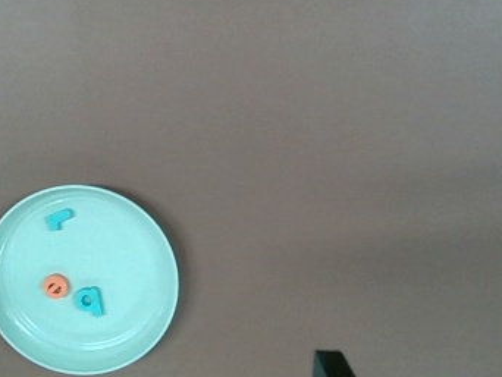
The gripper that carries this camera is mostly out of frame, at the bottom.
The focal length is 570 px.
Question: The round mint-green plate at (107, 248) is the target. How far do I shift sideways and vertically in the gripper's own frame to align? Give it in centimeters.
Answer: 6.7 centimeters left, 8.2 centimeters down

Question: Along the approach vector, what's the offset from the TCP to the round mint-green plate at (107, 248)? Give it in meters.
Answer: around 0.408 meters

